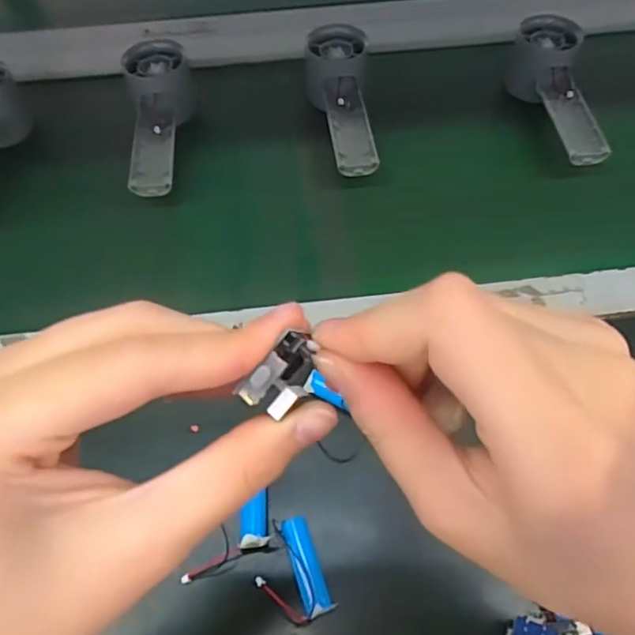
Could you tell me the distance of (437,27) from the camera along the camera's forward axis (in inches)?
24.04

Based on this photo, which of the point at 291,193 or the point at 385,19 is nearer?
the point at 291,193

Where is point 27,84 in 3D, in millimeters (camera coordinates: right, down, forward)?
(-270, -216, 530)

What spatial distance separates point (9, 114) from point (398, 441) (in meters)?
0.499

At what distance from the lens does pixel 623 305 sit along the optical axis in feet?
1.354

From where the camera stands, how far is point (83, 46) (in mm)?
612

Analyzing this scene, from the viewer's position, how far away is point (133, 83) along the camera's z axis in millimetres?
495

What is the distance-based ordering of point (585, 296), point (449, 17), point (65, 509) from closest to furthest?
point (65, 509)
point (585, 296)
point (449, 17)

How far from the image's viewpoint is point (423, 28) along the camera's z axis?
2.020 ft

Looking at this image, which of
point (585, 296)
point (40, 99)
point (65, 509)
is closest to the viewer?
point (65, 509)

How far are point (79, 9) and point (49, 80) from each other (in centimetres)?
49.7

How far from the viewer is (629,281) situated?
0.418 meters

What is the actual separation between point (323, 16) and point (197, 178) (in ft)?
0.920

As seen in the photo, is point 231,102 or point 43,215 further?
point 231,102

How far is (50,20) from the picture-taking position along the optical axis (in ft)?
2.935

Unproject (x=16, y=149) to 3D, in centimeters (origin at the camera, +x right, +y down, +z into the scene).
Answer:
(-27.7, -15.5, 52.5)

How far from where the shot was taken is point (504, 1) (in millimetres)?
613

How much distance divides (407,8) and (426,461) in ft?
2.059

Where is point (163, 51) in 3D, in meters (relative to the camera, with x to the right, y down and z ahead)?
(-0.136, -0.235, 0.503)

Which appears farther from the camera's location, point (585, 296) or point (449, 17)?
point (449, 17)

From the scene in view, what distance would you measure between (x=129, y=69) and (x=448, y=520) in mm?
480

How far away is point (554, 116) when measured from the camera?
48.0 centimetres

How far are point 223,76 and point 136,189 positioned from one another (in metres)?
0.176
